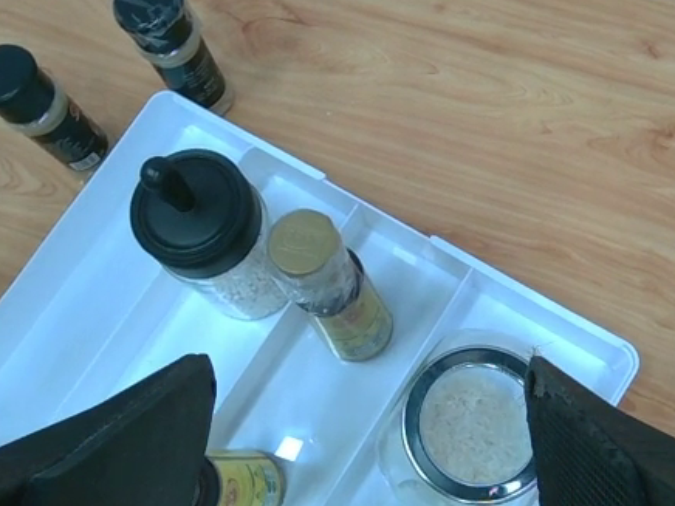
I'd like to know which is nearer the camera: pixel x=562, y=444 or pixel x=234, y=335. pixel x=562, y=444
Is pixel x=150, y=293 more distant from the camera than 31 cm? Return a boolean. True
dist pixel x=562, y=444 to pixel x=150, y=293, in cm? 37.5
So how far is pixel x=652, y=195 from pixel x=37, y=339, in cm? 41.0
